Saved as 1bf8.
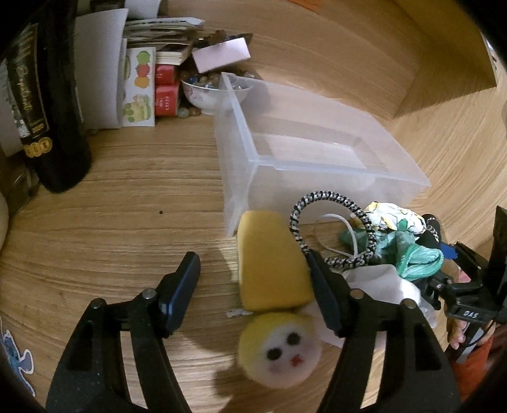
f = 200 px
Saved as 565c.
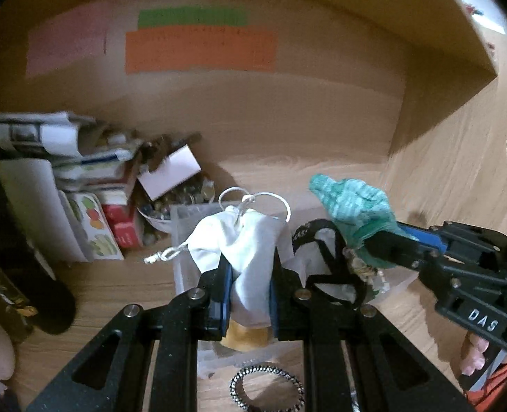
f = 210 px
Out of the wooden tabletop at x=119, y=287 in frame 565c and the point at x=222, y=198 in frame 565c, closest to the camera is the wooden tabletop at x=119, y=287 in frame 565c.
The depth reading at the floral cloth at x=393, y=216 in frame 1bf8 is 14.8 centimetres.
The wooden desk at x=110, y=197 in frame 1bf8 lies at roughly 14.2 centimetres from the camera.
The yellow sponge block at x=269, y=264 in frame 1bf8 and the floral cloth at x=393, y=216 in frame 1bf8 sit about 13.0 centimetres from each other.
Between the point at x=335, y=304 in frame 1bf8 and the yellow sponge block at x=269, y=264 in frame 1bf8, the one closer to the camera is the point at x=335, y=304 in frame 1bf8.
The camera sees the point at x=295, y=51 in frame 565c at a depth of 24.6 centimetres.
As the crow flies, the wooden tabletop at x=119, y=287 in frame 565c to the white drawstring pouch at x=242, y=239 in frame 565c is 19.8 centimetres.
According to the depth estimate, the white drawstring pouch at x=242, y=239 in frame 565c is 10.5 centimetres from the camera.
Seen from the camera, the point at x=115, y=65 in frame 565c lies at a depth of 18.5 centimetres.
